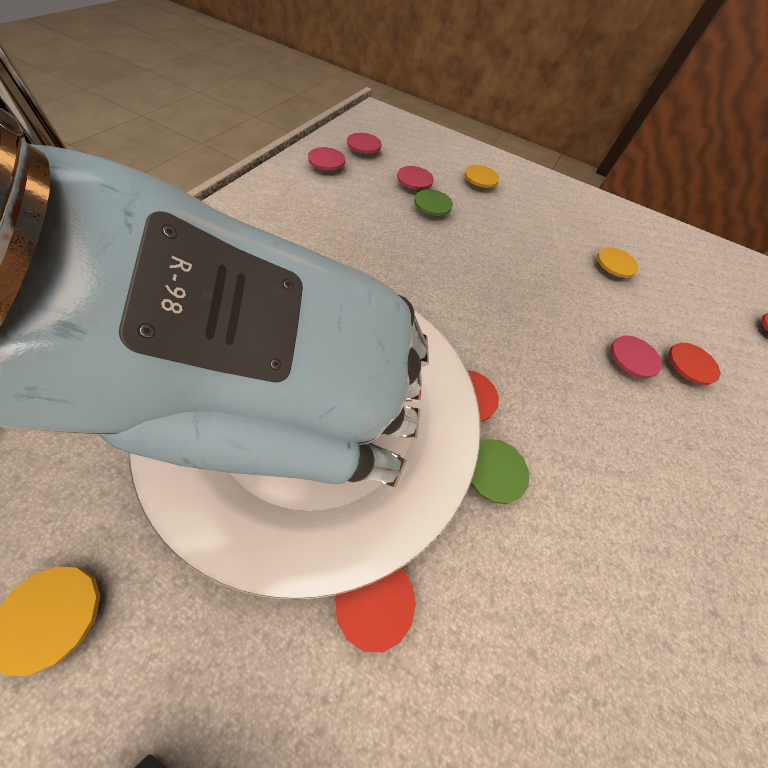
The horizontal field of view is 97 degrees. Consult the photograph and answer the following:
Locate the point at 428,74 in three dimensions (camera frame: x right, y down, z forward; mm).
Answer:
(300, -2087, 2258)

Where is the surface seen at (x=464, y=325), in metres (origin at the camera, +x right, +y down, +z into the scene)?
(0.083, -0.060, 0.344)

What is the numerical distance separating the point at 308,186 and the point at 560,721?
547 millimetres

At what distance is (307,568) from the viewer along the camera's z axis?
206mm

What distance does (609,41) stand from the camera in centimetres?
177.6

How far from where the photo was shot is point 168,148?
172.1cm

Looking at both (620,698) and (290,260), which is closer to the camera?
(290,260)

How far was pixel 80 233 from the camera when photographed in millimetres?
68

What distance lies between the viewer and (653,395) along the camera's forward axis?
32.8cm

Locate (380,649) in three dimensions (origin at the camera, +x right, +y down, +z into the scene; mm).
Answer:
(-2, 154, 194)

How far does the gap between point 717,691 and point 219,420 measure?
342 mm

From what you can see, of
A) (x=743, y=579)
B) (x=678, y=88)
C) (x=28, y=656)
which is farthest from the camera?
(x=678, y=88)

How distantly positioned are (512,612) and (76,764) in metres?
0.248

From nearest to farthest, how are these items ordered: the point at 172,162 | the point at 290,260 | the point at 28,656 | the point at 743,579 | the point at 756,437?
the point at 290,260
the point at 28,656
the point at 743,579
the point at 756,437
the point at 172,162

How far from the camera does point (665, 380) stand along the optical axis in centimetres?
34.0

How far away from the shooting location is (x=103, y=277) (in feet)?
0.227

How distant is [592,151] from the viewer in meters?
2.139

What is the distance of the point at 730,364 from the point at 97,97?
2958mm

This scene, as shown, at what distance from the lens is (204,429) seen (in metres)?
0.090

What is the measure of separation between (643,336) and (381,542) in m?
0.358

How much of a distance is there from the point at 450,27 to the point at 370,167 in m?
2.471

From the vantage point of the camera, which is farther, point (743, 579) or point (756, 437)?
point (756, 437)

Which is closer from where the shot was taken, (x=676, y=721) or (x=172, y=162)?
(x=676, y=721)
